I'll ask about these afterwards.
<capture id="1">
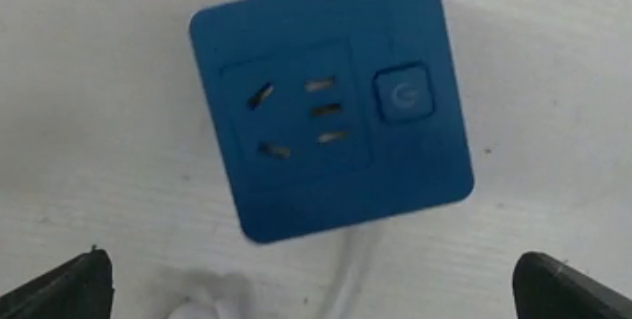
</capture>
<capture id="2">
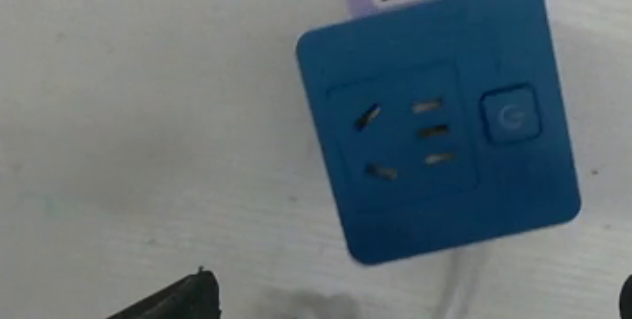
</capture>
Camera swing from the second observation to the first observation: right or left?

Right.

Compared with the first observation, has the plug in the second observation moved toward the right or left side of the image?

Right.

